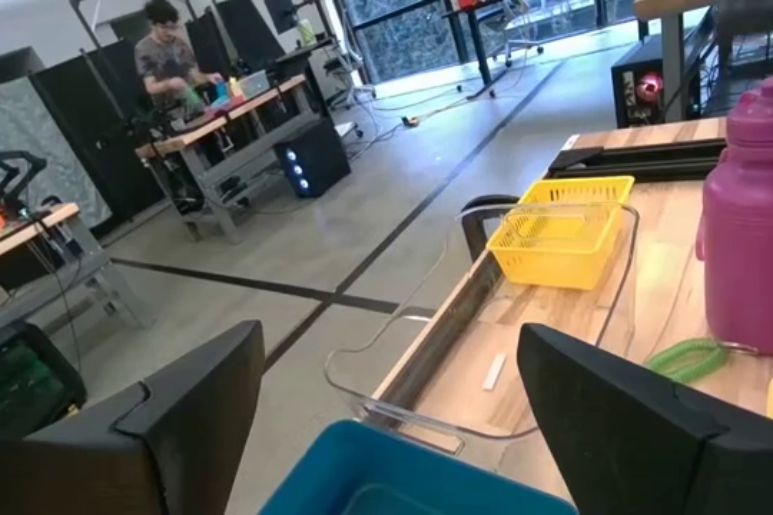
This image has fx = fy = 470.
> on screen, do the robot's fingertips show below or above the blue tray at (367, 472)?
Above
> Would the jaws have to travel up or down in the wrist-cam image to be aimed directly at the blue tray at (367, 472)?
Down
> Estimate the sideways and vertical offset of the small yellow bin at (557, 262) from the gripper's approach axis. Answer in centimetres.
19.5 centimeters to the right, then 10.6 centimeters down
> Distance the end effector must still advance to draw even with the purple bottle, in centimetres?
18.9 centimeters
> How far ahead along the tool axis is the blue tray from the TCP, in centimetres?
18.5 centimeters
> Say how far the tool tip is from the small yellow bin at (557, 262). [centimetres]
41.0 centimeters
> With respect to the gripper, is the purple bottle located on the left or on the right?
Right
